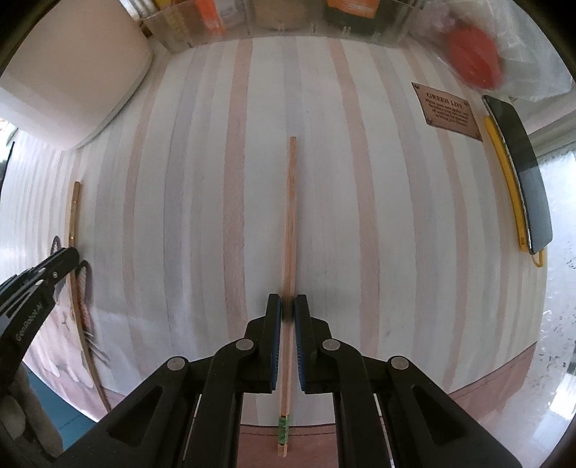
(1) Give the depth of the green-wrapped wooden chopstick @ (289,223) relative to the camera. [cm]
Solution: 12.4 cm
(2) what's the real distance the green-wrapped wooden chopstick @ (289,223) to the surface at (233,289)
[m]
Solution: 0.050 m
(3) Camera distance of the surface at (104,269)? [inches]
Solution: 4.8 in
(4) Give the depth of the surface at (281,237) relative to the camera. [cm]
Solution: 12.5 cm
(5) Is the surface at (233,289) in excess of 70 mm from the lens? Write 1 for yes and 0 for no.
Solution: 1
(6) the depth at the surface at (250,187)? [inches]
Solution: 4.9 in
